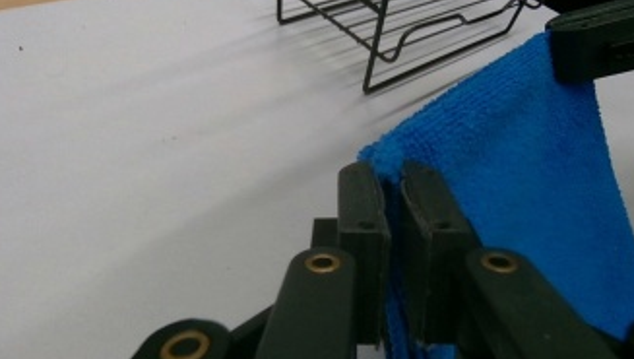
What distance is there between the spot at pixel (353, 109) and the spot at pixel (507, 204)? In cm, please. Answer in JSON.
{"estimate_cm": 16.0}
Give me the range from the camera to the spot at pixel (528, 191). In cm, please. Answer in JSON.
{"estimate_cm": 15.8}
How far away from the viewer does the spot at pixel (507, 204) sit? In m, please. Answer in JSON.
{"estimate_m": 0.146}
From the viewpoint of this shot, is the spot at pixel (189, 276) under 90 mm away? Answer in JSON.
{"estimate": false}
